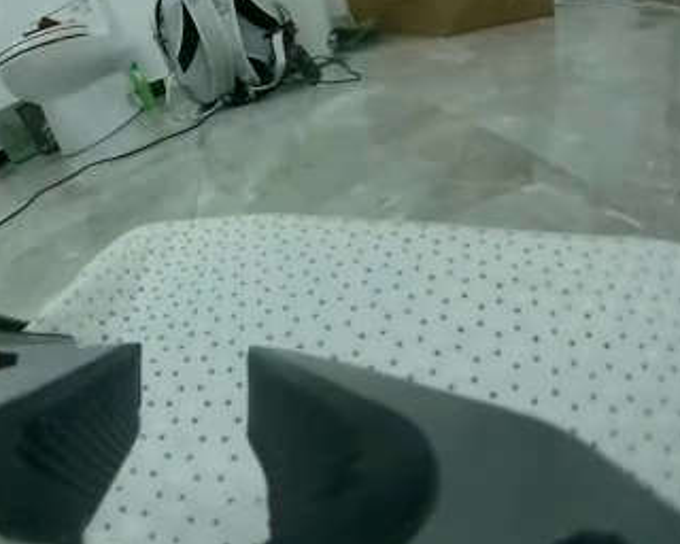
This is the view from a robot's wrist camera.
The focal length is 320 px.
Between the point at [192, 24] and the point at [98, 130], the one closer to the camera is the point at [192, 24].
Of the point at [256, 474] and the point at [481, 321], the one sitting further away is the point at [481, 321].
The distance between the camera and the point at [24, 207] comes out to 20 inches.
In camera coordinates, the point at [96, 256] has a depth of 13 inches.
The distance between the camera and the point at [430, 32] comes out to 39 inches.
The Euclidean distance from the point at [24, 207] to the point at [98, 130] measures 20 inches.
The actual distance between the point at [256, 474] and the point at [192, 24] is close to 37 inches.
